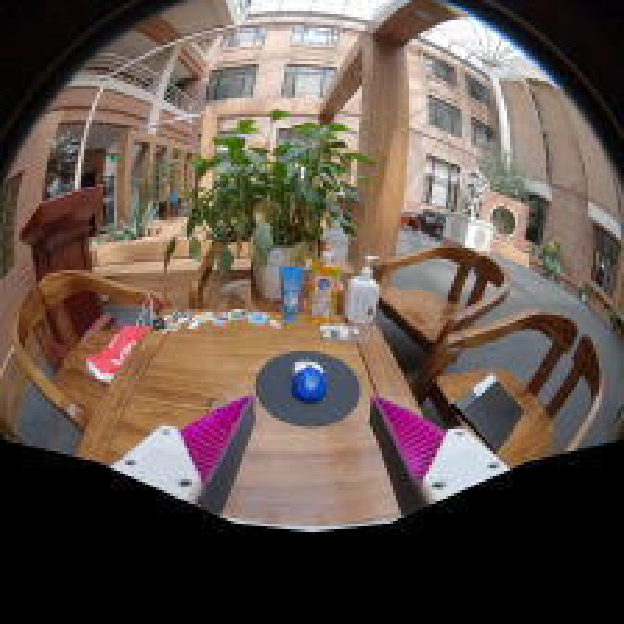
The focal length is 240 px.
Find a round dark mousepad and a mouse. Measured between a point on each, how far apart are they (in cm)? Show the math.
Round dark mousepad: at (274, 385), depth ≈ 47.2 cm
Mouse: at (307, 383), depth ≈ 43.7 cm
Gap in the image plane ≈ 7.1 cm
Depth gap = 47.2 − 43.7 = 3.5 cm
Total distance = √(gap in the image plane² + depth gap²) = √(7.1² + 3.5²) = 7.9 cm
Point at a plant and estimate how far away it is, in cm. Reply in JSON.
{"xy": [252, 210], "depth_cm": 93.8}
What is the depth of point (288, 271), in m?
0.635
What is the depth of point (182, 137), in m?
4.937
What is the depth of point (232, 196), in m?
0.908
